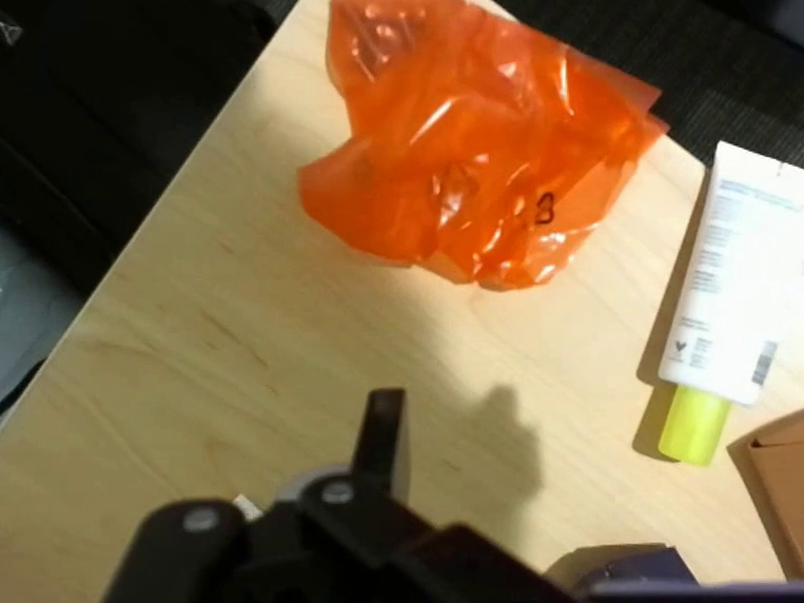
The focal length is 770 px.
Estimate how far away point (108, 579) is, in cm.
35.5
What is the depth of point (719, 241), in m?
0.302
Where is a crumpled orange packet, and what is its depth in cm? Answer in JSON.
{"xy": [482, 141], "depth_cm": 28.5}
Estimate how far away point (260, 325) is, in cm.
33.9
